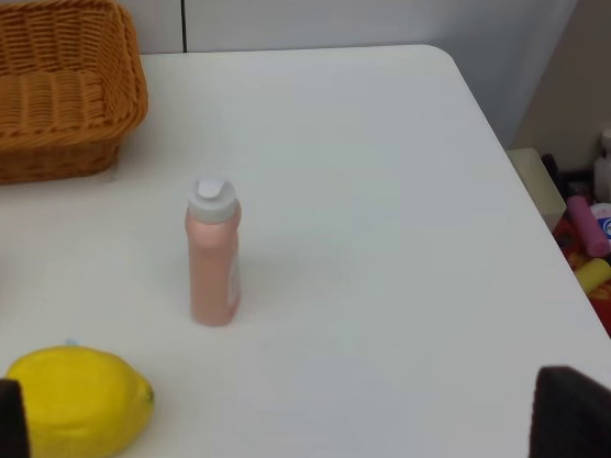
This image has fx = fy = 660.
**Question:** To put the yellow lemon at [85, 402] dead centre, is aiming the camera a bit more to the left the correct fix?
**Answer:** yes

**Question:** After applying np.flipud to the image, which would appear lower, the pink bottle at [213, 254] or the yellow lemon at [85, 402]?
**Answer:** the pink bottle

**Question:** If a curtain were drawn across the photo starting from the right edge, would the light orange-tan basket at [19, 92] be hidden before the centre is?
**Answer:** no

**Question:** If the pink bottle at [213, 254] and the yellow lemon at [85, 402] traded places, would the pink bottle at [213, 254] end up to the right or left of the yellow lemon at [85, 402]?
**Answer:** left

